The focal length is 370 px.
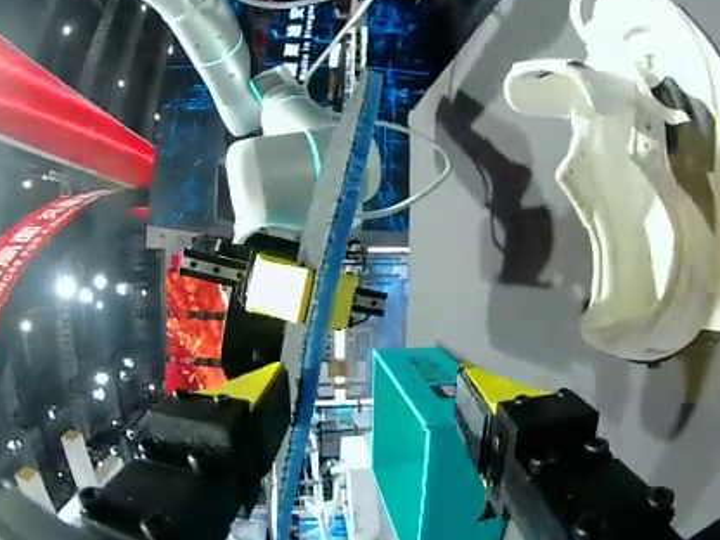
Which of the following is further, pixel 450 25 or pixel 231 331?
pixel 450 25

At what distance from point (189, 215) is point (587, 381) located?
257.2cm

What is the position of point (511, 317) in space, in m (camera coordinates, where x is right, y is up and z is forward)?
(0.211, -0.070, 0.482)

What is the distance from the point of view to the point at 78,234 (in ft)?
11.764

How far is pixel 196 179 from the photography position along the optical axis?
2380mm

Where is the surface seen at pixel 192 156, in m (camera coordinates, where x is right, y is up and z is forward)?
(-1.224, 0.788, 2.368)

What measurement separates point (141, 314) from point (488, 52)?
5.697 metres

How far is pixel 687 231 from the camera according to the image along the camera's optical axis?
140mm

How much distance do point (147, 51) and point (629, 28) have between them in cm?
575.5

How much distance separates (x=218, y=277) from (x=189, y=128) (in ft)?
8.680

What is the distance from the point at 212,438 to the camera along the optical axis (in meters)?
0.074

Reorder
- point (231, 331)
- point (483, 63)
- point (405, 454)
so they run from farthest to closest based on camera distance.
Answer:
point (405, 454)
point (483, 63)
point (231, 331)

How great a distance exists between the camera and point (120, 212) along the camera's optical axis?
4200 millimetres

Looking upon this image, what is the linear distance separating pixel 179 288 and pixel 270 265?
492.9 centimetres

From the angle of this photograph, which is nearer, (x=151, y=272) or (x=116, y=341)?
(x=116, y=341)

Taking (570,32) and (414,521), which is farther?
(414,521)

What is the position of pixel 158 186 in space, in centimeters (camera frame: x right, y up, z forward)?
(-148.5, 57.4, 233.8)

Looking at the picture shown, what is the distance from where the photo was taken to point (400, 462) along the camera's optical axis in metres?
0.772

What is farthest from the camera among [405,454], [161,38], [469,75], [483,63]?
[161,38]

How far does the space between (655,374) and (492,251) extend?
34.1 centimetres

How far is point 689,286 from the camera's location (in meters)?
0.143

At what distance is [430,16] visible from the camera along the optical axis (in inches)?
96.28

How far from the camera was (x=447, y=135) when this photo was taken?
71.7 centimetres
